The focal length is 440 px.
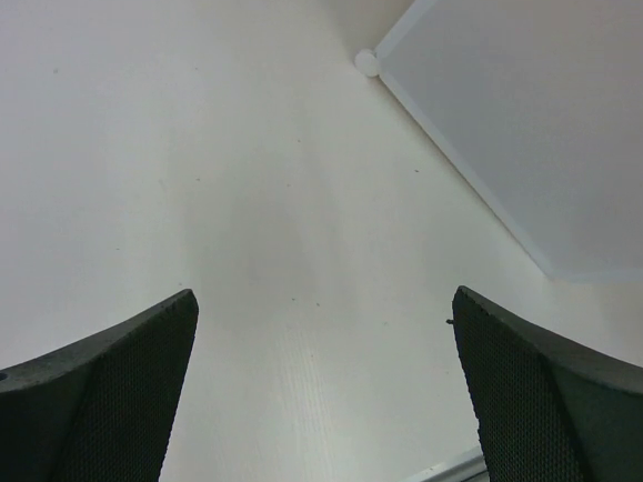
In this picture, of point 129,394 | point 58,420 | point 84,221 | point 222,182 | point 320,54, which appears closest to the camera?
point 58,420

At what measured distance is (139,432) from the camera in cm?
10.4

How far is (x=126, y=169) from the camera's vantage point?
1.437ft

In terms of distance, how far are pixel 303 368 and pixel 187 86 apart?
0.33 meters

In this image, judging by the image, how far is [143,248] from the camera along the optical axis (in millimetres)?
429

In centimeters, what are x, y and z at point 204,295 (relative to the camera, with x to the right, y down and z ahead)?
(-11.8, 5.6, 44.0)

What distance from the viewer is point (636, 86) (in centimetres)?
37.9

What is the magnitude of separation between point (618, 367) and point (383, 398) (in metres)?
0.43

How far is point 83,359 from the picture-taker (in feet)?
0.29

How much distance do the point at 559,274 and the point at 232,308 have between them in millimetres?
431

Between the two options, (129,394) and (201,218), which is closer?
(129,394)

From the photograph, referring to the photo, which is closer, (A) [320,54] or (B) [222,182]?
(B) [222,182]

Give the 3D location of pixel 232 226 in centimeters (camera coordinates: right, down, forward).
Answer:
(-9.4, -1.6, 46.3)

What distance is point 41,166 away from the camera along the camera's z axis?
41.3 centimetres

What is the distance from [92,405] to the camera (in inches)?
3.34

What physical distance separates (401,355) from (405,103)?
31.5 centimetres

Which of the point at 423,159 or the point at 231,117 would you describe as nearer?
the point at 231,117

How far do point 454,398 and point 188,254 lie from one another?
346 millimetres

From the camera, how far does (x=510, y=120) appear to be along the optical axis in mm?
484

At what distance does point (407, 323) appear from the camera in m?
0.51

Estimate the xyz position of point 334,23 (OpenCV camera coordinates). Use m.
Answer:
(0.017, -0.280, 0.559)

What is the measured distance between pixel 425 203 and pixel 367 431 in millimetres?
279

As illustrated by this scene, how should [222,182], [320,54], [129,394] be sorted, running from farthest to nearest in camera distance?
[320,54], [222,182], [129,394]
